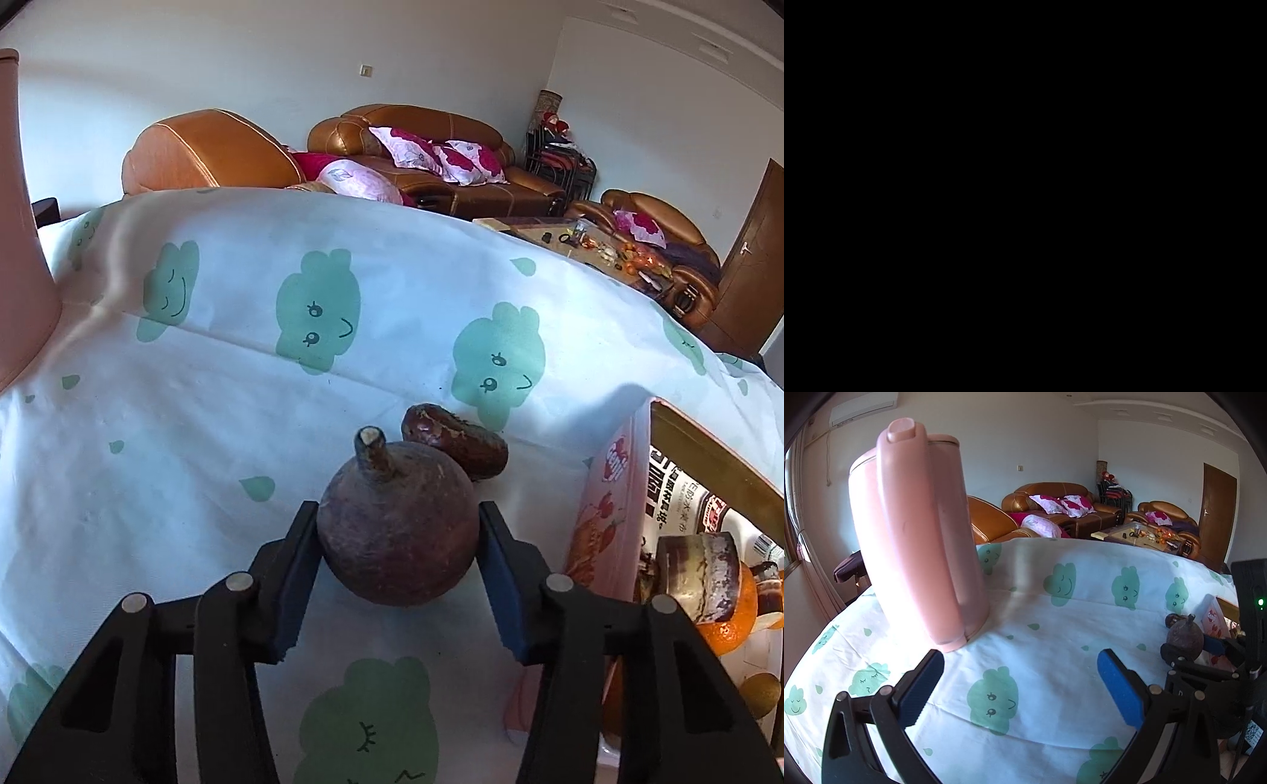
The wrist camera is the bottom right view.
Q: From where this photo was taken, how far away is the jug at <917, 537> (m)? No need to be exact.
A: 0.11 m
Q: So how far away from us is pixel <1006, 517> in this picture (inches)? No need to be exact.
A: 41 in
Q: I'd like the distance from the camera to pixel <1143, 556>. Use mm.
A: 228 mm
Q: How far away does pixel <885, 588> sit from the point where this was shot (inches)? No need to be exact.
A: 5 in
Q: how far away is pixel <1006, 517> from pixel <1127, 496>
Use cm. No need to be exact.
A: 351 cm
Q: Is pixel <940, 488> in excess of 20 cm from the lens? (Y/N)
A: N
